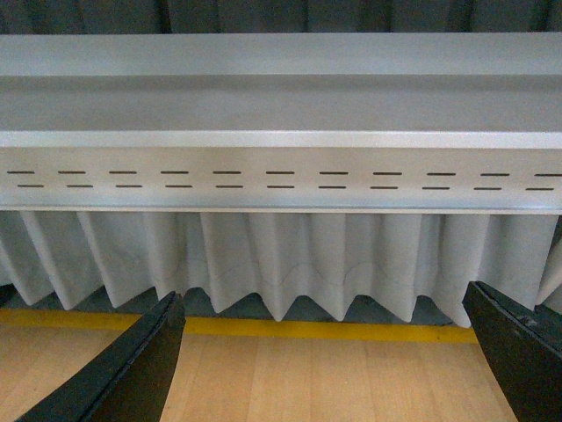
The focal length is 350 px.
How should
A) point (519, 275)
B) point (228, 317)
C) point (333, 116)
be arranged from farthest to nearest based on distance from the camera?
point (228, 317), point (519, 275), point (333, 116)

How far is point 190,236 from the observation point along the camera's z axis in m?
0.765

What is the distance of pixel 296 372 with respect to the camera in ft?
2.410

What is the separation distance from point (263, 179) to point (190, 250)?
27.2 centimetres

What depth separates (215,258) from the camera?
2.472ft

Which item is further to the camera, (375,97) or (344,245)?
(344,245)

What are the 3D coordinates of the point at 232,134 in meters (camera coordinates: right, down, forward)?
(-0.057, -0.094, 0.408)

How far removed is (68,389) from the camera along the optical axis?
6.4 cm

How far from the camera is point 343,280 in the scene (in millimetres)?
738

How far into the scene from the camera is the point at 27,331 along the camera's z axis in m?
0.860

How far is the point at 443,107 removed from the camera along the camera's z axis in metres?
0.469

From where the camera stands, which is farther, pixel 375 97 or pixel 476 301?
pixel 375 97

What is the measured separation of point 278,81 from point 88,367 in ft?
1.528

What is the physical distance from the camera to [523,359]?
0.078 meters

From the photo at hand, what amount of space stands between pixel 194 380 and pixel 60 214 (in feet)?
1.490

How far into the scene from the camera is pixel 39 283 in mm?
815

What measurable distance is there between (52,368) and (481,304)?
940 mm

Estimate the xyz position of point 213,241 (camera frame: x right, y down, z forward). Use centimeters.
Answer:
(-14.3, 5.5, 74.2)

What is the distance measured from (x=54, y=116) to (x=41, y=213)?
0.342 metres

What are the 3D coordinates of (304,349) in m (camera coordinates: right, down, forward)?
(0.052, 0.305, 0.794)

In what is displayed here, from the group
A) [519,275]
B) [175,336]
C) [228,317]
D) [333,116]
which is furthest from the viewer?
[228,317]

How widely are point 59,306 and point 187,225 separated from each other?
44.9cm

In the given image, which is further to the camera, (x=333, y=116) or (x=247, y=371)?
(x=247, y=371)
